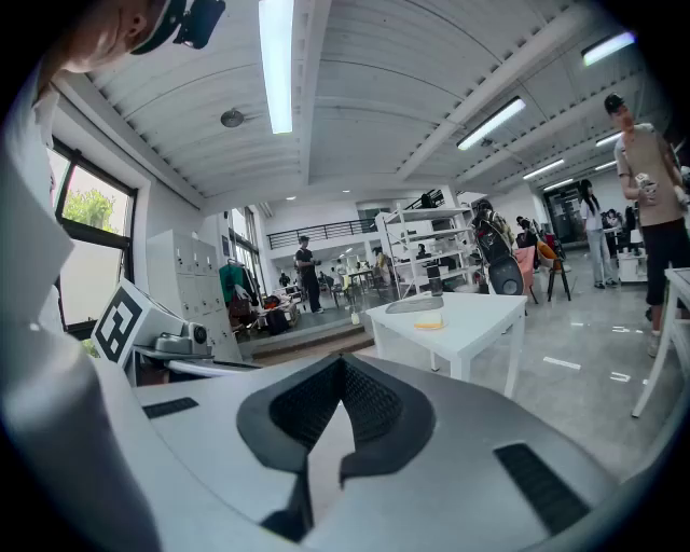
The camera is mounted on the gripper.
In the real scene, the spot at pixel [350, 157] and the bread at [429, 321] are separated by 9.3 feet, point to point.
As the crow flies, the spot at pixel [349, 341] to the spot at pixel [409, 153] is 11.0 feet.
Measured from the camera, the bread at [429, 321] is 2.1 feet away.
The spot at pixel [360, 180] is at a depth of 9.6 feet.
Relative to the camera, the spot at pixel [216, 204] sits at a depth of 7.7 feet.
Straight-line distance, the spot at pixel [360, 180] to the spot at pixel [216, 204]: 9.0 feet.
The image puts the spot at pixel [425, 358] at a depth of 4.8 feet.
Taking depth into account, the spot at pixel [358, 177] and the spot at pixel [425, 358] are 10.4 feet apart.
